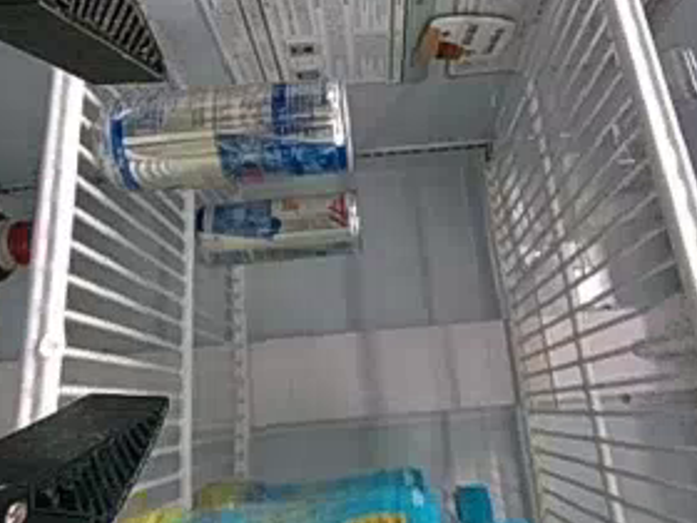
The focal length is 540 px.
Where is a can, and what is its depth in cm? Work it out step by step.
Pixel: (285, 230)
Opposite edges: (200, 237), (356, 222)
Apparent size = √((356 − 200)² + (237 − 222)²) = 157 px
Actual size ≈ 12.3 cm
Distance from the camera = focal length × actual size ÷ apparent size = 540 × 12.3 ÷ 157 = 42.3 cm
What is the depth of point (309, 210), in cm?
42.8
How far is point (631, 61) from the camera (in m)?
0.253
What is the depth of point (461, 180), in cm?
62.2
